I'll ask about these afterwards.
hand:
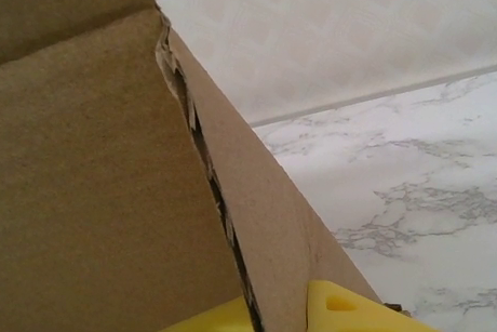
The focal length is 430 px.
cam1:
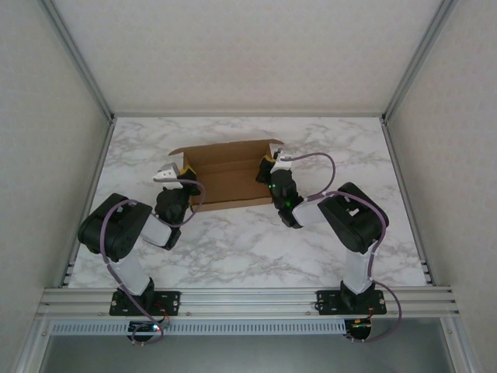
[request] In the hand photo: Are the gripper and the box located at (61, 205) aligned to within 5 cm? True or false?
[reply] false
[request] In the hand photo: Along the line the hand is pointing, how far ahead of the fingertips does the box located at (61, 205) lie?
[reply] That'd be 3.9 cm.
